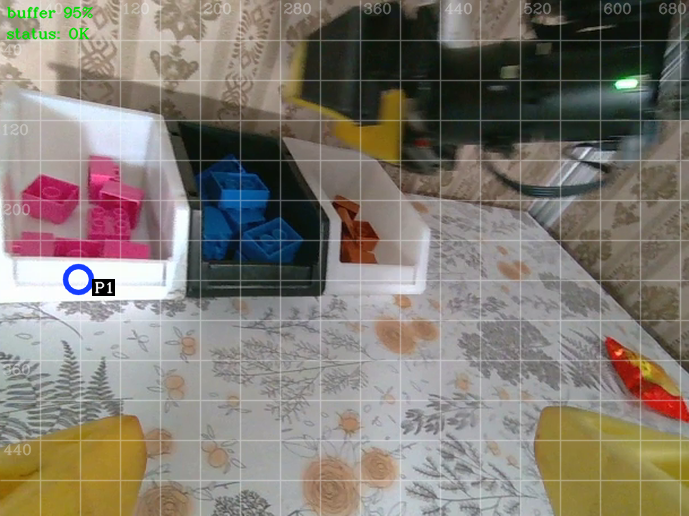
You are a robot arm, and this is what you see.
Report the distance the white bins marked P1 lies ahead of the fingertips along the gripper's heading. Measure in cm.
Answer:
19 cm.
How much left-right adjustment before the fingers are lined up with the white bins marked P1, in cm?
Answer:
Left 17 cm.
